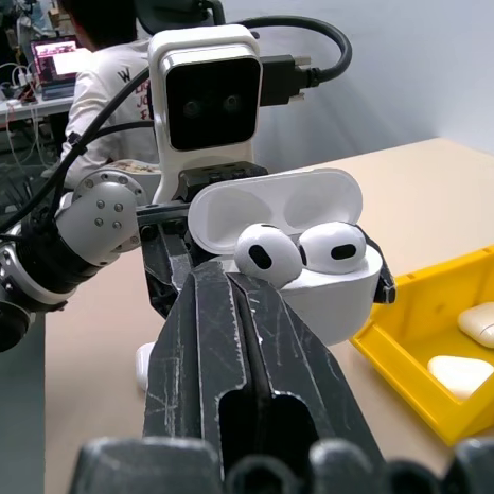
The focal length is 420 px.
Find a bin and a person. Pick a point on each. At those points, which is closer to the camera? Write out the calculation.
Bin: at (456, 403), depth ≈ 26.8 cm
Person: at (100, 85), depth ≈ 95.4 cm
Compare the depths: 26.8 < 95.4
Closer to the camera: bin
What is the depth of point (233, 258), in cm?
11.4
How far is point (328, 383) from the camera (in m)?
0.063
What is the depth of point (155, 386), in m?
0.061
